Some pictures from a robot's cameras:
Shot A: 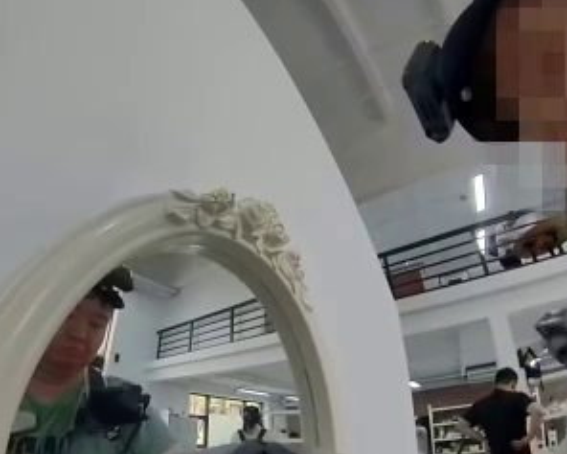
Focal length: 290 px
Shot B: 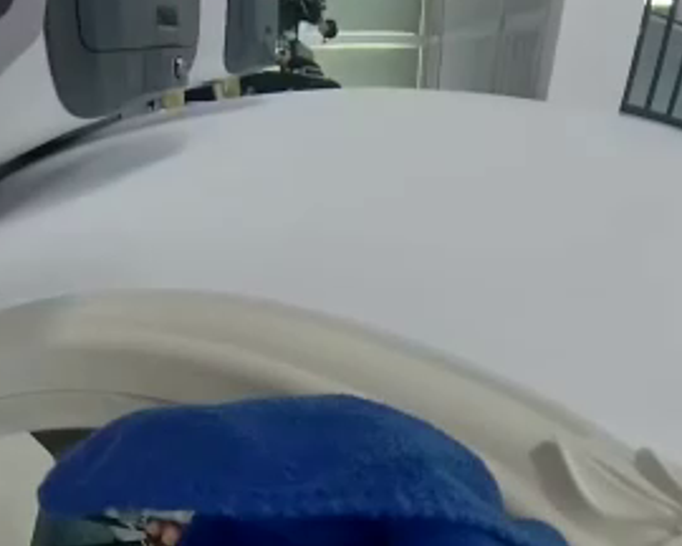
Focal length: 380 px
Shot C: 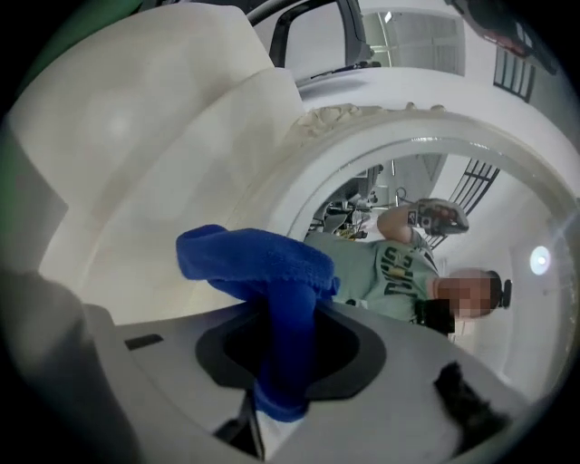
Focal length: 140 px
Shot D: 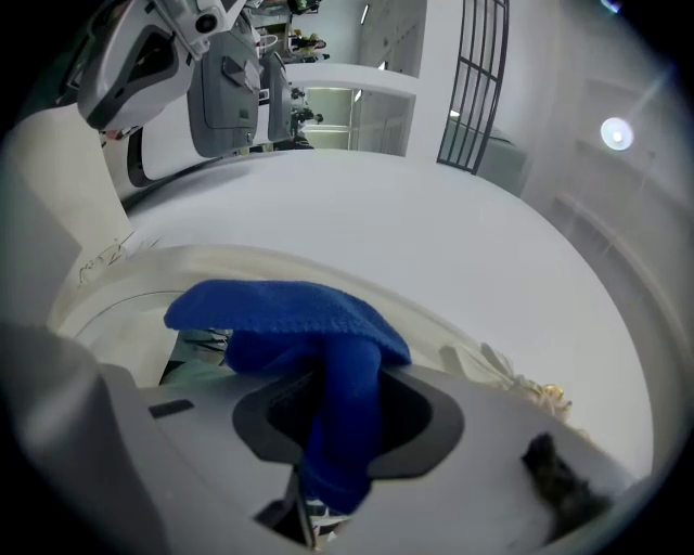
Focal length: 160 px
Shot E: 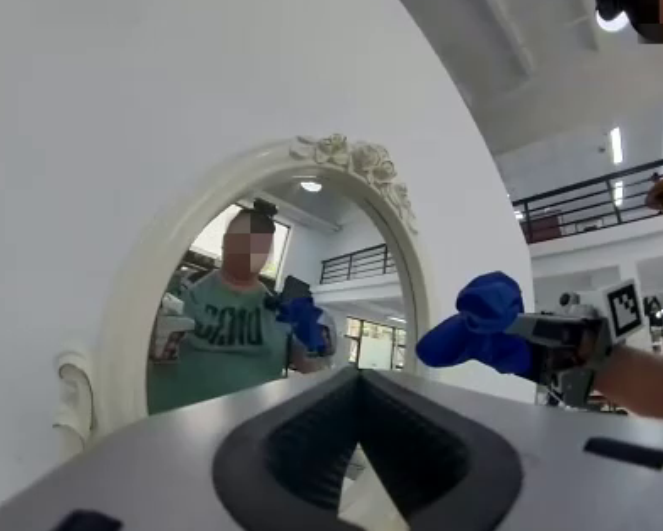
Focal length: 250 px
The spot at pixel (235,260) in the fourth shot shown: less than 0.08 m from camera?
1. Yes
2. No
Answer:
2
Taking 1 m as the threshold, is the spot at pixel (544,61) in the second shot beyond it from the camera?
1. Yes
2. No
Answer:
1
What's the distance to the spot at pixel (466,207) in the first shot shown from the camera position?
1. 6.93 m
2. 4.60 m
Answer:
2
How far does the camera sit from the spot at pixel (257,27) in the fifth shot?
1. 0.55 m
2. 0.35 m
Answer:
2
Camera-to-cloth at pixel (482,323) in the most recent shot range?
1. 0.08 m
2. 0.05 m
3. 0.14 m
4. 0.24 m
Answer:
4
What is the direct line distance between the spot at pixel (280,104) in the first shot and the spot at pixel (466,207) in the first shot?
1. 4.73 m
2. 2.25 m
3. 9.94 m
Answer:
1
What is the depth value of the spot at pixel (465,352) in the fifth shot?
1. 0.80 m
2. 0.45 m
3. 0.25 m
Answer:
3
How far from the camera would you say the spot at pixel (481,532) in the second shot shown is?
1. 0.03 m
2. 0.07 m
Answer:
2
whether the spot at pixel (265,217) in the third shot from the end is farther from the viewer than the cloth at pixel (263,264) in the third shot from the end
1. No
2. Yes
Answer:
2
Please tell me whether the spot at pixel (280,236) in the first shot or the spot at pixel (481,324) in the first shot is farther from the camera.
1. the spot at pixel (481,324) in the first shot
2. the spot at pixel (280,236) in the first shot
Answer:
1
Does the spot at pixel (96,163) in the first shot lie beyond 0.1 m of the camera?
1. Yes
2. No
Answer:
1
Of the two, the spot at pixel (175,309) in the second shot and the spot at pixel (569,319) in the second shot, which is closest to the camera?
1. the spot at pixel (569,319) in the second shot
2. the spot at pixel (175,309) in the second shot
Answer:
1
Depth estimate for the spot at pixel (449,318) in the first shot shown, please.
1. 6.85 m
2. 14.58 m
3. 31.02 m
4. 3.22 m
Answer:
4
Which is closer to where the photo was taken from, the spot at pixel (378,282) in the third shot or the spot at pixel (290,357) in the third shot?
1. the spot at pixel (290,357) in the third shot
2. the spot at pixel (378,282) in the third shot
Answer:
1
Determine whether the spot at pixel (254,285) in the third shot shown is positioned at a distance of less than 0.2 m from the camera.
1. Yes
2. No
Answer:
1
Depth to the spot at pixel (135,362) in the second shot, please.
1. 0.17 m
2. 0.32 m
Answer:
1
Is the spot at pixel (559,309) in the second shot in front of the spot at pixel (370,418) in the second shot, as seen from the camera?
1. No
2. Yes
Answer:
1
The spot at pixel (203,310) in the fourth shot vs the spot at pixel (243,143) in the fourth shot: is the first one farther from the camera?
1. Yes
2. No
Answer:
2
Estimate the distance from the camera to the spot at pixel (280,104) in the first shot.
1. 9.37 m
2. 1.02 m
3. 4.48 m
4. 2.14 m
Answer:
2
